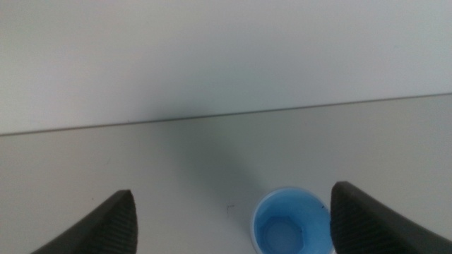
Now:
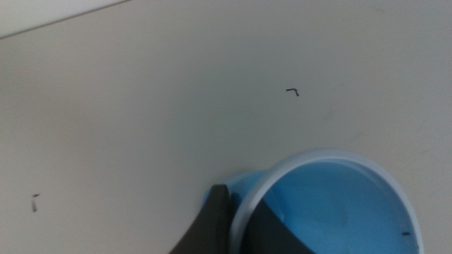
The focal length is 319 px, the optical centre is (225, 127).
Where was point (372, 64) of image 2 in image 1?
out of view
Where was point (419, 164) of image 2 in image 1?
out of view
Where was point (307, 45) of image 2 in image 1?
out of view
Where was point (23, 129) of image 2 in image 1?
[321, 176]
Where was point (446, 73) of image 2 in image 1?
out of view
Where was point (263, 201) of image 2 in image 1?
on the gripper
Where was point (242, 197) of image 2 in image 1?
on the gripper
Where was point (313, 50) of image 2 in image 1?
out of view
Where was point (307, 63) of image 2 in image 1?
out of view
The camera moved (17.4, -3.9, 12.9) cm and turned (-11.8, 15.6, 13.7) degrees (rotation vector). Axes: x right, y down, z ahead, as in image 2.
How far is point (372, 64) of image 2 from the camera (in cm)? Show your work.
Same point in image 1: out of view, so can't triangulate
Depth ≈ 35.6 cm
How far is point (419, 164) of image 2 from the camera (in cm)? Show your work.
Same point in image 1: out of view, so can't triangulate
Depth ≈ 32.0 cm
